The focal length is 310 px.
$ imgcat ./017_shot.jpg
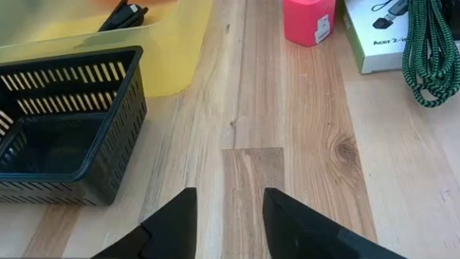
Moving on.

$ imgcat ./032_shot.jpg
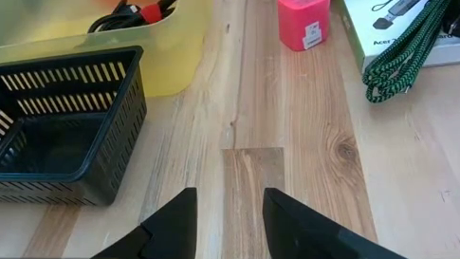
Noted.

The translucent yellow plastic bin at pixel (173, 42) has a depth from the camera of 8.7 inches.
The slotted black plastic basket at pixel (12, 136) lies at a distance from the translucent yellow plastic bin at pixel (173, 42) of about 6.4 inches.
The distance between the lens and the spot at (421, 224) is 6.2 inches.
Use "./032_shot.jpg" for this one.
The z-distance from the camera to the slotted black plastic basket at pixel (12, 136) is 9.7 inches.
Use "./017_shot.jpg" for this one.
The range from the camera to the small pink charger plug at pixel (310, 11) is 9.6 inches.
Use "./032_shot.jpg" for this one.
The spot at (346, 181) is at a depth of 7.0 inches.
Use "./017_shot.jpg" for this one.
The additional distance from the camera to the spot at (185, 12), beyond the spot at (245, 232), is 2.8 inches.
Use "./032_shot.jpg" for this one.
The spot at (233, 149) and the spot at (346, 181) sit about 2.8 inches from each other.
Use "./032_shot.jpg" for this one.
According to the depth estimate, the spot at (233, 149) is 8.2 inches from the camera.
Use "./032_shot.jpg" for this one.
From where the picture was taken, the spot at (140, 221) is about 7.1 inches away.
